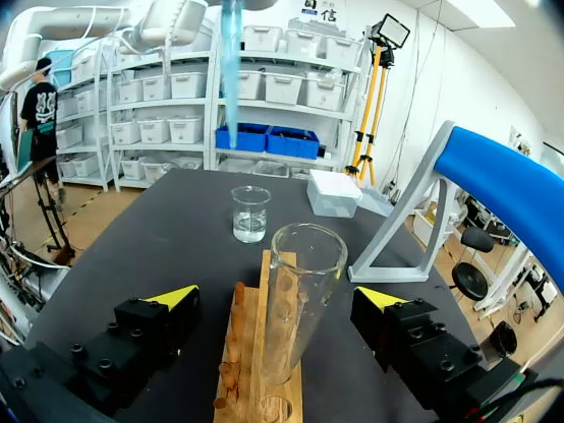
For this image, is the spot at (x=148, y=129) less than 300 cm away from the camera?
Yes
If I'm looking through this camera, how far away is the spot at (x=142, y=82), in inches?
Approximately 57.0 in.
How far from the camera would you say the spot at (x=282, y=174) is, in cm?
I'd estimate 206.9 cm.
